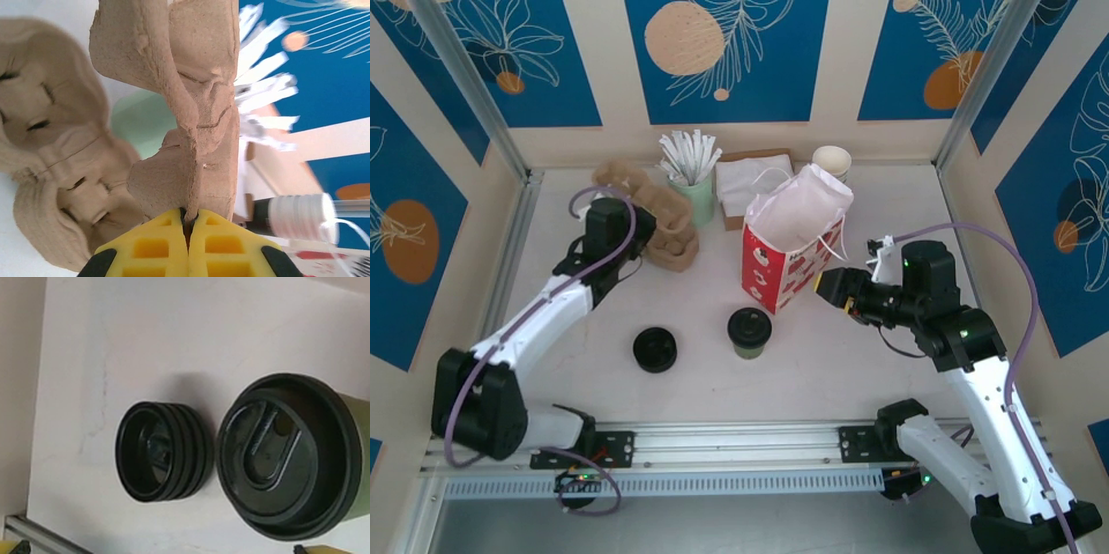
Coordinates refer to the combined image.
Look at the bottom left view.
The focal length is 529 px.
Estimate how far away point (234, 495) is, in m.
0.290
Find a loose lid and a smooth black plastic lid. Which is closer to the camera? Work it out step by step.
Loose lid: at (164, 451), depth ≈ 47.2 cm
Smooth black plastic lid: at (288, 455), depth ≈ 26.3 cm
Compare the depths: 26.3 < 47.2
Closer to the camera: smooth black plastic lid
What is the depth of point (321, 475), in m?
0.248
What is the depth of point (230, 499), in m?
0.289
